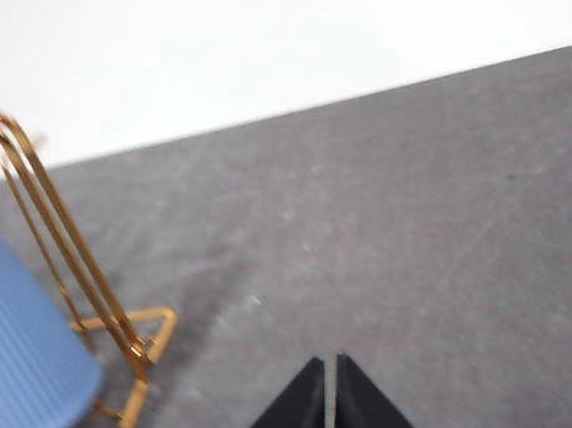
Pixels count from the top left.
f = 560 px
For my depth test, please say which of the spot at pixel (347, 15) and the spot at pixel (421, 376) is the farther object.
the spot at pixel (347, 15)

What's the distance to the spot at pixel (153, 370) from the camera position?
13.9 inches

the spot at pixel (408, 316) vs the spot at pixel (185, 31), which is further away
the spot at pixel (185, 31)

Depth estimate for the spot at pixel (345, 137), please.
23.3 inches

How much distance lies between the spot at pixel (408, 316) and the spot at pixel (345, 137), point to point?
12.1 inches

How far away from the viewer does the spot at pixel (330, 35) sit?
25.8 inches

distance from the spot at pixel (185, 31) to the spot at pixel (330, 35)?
6.8 inches

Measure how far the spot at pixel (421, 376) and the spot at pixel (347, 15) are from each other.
18.7 inches

